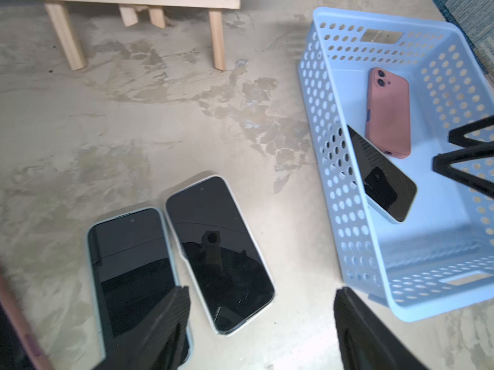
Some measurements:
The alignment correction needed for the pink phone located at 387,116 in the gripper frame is 0.195 m right and 0.024 m up.
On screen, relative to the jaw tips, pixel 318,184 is higher.
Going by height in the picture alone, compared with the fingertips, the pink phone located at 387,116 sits higher.
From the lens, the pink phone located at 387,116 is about 0.327 m away.
